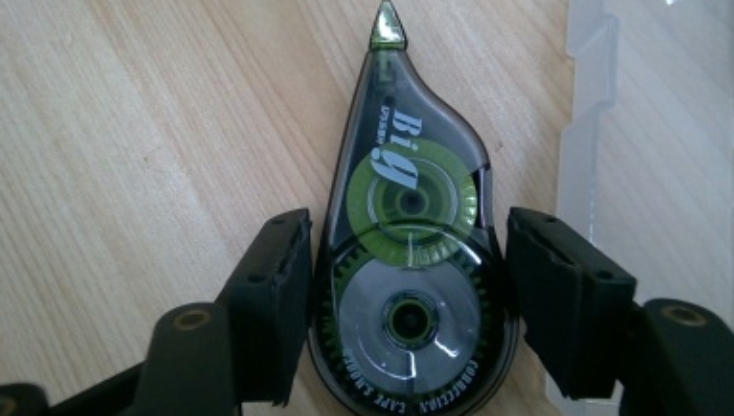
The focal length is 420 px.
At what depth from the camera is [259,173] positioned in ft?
0.367

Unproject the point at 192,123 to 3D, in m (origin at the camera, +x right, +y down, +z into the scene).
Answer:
(-0.047, -0.023, 0.113)

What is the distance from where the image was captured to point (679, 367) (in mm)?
54

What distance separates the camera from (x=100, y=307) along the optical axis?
0.351ft

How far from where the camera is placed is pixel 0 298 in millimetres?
107

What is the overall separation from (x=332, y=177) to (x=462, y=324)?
2.05 inches

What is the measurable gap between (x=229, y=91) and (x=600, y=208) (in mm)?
106

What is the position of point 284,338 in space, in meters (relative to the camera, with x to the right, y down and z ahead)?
(-0.014, 0.022, 0.070)

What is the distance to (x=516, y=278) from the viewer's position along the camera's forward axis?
86mm

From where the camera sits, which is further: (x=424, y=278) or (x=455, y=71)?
(x=455, y=71)

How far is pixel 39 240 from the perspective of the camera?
10.9 centimetres

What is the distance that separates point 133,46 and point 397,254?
0.093m

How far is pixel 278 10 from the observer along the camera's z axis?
0.385 ft

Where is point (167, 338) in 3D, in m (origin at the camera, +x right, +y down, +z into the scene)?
(-0.028, 0.019, 0.059)

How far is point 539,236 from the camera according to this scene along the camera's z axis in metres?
0.079

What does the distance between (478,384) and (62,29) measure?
0.140 m

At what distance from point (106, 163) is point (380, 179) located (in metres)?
0.074

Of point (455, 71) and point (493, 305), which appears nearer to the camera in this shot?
point (493, 305)

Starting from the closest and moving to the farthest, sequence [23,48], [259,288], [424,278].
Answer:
[259,288], [424,278], [23,48]

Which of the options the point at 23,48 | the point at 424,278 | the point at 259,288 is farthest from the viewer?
the point at 23,48

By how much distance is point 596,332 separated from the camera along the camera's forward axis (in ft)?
0.218

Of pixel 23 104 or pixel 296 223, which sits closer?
pixel 296 223

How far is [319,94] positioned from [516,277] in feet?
0.228
